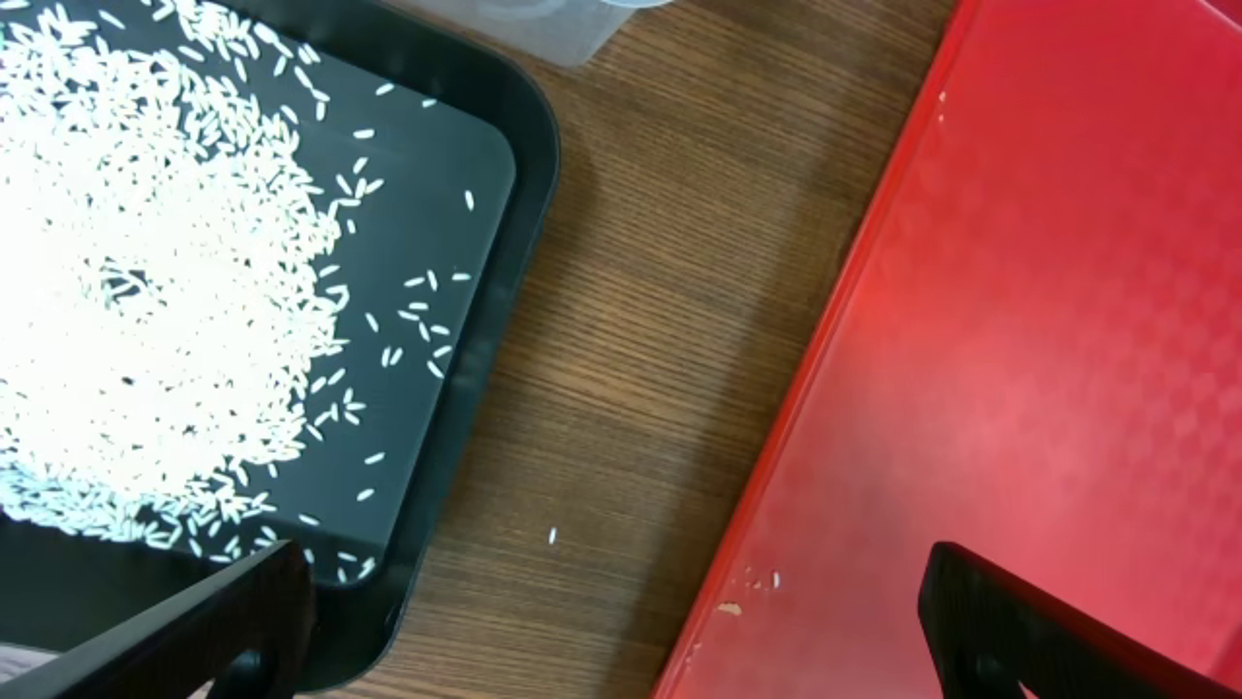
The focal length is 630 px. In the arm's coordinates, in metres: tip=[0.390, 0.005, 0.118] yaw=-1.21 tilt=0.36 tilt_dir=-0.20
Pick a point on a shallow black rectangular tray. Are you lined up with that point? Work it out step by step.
Shallow black rectangular tray: at (80, 583)
Spot straight below the gripper: (549, 393)
Gap right in the picture ≈ -0.142 m
Gap up in the picture ≈ -0.050 m
Picture right, in the arm's axes = (cos(yaw), sin(yaw)) = (cos(-1.21), sin(-1.21)) = (0.353, -0.936)
Picture up, in the arm's axes = (-sin(yaw), cos(yaw)) = (0.936, 0.353)
Move = gap right × picture right + gap up × picture up = -0.142 × (0.353, -0.936) + (-0.050) × (0.936, 0.353) = (-0.097, 0.115) m
Target = tip + move = (0.390, 0.005) + (-0.097, 0.115) = (0.293, 0.120) m
Length of the move = √((-0.097)² + 0.115²) = 0.150 m
Lined up (within 0.02 m)? 0.150 ≥ 0.02, so no
